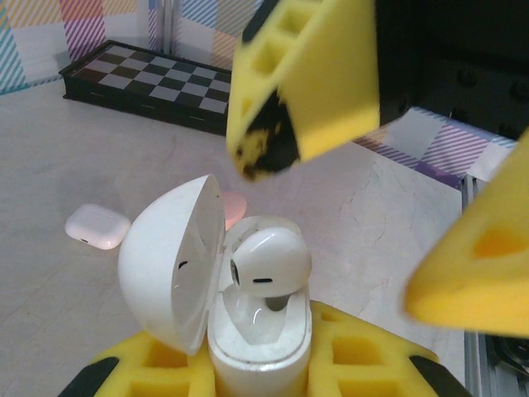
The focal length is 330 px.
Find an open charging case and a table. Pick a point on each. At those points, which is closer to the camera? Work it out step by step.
Open charging case: at (258, 351), depth ~ 5.6 cm
Table: at (388, 216), depth ~ 48.4 cm
Depths: 5.6 < 48.4
Closer: open charging case
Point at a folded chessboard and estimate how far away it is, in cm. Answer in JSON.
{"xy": [149, 83], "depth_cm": 53.6}
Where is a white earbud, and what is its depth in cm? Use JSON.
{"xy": [269, 263], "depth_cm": 6.2}
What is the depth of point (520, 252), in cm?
4.2
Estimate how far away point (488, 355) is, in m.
0.345
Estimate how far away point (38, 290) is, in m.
0.287
